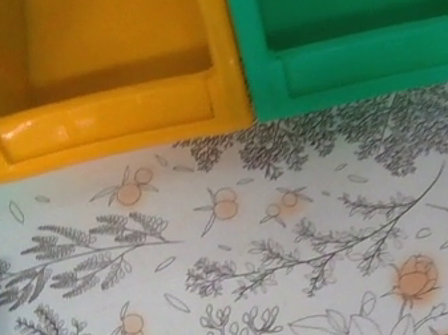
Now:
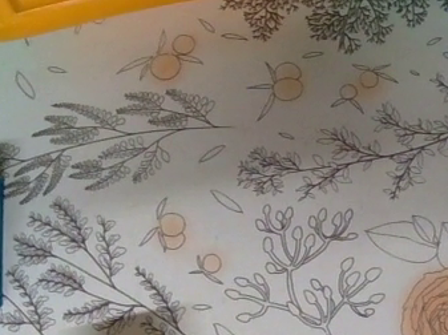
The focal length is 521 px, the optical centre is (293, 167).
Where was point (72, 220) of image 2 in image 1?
[51, 322]
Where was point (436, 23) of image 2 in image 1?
[342, 152]
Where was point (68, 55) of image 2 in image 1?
[51, 187]
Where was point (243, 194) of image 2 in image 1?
[190, 297]
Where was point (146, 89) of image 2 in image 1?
[113, 213]
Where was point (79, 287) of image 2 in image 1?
out of view
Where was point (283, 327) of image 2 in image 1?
out of view
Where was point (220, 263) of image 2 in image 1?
out of view
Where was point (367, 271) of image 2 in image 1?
out of view
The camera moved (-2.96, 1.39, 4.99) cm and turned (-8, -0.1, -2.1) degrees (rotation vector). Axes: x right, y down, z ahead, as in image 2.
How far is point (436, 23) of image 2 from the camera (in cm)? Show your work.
In image 1: (342, 152)
Lens distortion: small
Corrected for the turn = (342, 152) rotated by (8, 0.1, 2.1) degrees = (345, 80)
Shift in x = 345 - 436 = -91 px
Pixels from centre = 345 - 293 = 52 px
Depth = (focal length * move right - pixels from centre * move ahead) / shift = (521 * (-2.96) - 52 * 4.99) / (-91) = (-1542.16 - 259.48) / (-91) = -1801.64 / (-91) = 19.8 cm
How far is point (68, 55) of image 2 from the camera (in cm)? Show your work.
In image 1: (51, 187)
Lens distortion: small
Corrected for the turn = (51, 187) rotated by (8, 0.1, 2.1) degrees = (52, 105)
Shift in y = 105 - 55 = 50 px
Pixels from centre = 105 - 167 = -62 px
Depth = (focal length * move down - pixels from centre * move ahead) / shift = (521 * 1.39 - (-62) * 4.99) / 50 = (724.19 - (-309.38)) / 50 = 1033.57 / 50 = 20.7 cm
